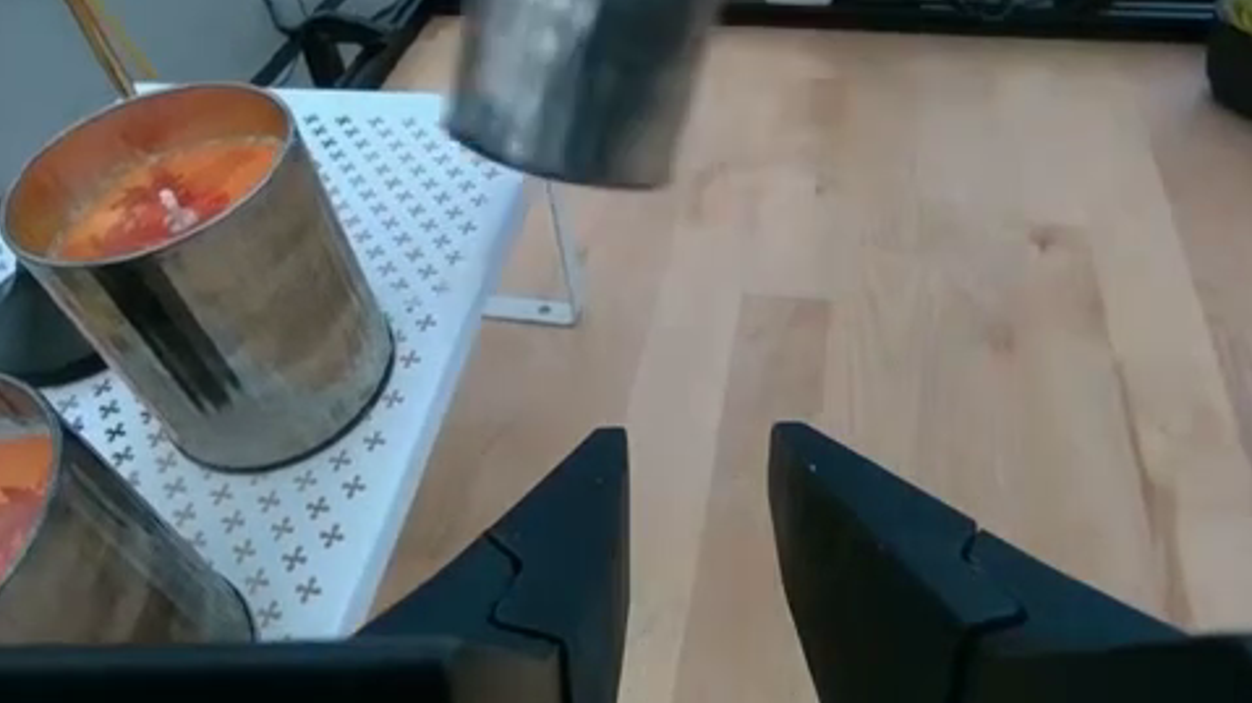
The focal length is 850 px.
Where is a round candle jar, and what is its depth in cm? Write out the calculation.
Pixel: (273, 348)
Endpoints: (113, 107), (288, 458)
Size in pixels = √((288 − 113)² + (458 − 107)²) = 392 px
Physical size ≈ 11.2 cm
Distance from the camera = focal length × physical size / size in pixels = 850 × 11.2 / 392 = 24.3 cm
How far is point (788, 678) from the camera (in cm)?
33.3
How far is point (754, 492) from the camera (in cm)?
38.9
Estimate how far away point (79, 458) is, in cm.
16.0
